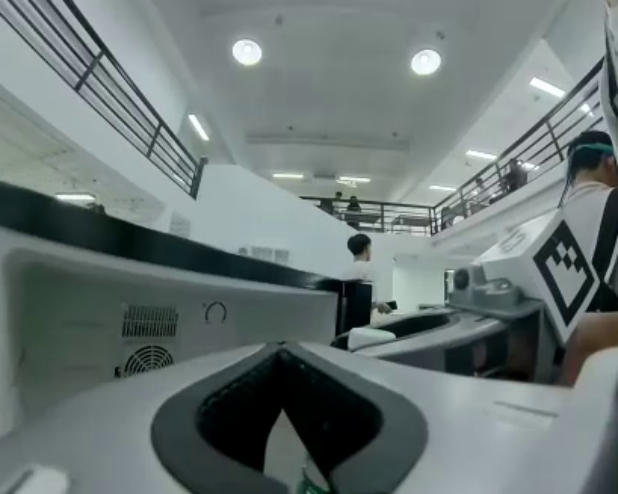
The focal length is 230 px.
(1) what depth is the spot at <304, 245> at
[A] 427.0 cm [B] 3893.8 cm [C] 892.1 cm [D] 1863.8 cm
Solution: [A]
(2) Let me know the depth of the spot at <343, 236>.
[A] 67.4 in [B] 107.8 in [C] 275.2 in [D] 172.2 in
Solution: [D]
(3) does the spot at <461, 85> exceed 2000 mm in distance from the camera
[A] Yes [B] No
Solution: [A]
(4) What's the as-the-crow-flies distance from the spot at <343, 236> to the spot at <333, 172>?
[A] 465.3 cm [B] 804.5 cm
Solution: [A]
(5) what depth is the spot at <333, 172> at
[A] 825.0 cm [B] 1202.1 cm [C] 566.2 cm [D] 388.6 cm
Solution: [A]
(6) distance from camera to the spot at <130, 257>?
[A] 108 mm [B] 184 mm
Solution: [A]
